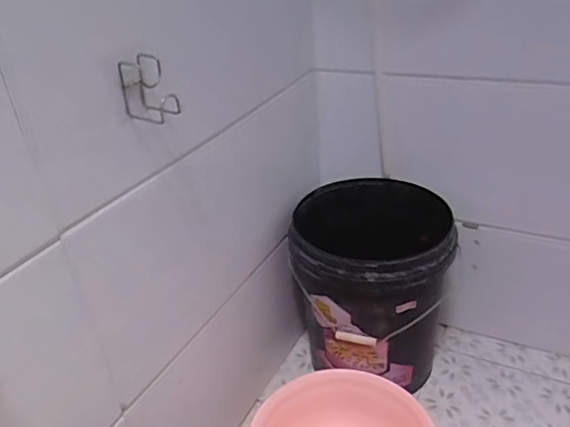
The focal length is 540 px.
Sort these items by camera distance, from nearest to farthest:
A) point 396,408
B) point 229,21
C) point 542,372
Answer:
point 396,408 < point 542,372 < point 229,21

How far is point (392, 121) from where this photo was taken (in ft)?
4.021

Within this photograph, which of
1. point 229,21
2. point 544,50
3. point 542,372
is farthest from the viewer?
point 229,21

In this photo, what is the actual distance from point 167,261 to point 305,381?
358 mm

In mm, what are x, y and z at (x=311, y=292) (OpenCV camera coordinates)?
(52, 152, 1037)

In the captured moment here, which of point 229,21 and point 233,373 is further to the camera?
point 229,21

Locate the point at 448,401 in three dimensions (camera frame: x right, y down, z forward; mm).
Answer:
(336, 388, 1104)

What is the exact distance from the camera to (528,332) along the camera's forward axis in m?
1.226

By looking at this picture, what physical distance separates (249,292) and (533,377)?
0.630 m

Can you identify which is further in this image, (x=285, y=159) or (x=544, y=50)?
(x=285, y=159)

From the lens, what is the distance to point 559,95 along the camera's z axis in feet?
3.076

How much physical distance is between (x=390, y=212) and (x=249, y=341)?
41.6cm

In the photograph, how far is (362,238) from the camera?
3.949ft

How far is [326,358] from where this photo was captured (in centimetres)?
110.6

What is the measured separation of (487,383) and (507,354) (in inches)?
4.39

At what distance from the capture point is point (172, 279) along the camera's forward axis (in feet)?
3.463

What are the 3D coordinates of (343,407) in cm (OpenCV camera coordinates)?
(11.4, 37.7, 103.6)

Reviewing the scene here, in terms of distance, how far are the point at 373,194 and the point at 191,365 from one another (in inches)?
20.48

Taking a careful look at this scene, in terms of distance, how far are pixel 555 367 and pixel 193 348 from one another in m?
0.767

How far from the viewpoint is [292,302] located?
1219 mm

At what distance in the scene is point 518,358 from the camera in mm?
1189

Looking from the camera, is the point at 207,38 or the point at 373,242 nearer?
the point at 373,242

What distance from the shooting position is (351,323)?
997 mm
